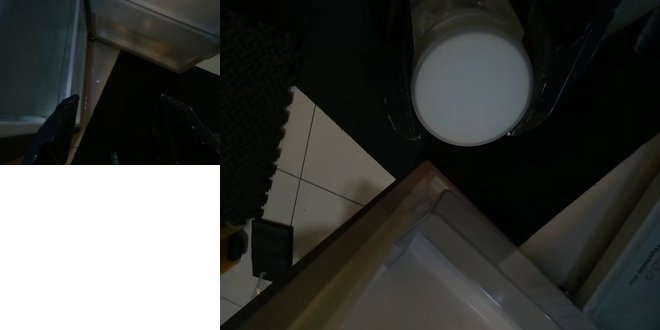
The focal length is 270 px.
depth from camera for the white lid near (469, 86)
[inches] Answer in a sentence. In this image, the depth of the white lid near (469, 86) is roughly 2.9 inches.
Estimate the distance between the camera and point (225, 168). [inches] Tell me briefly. The distance between the lens and point (225, 168) is 28.5 inches.
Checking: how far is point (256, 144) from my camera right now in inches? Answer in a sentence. The distance from the camera to point (256, 144) comes out to 29.2 inches.
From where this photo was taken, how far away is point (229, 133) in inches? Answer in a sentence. Relative to the camera, point (229, 133) sits at a depth of 26.6 inches.
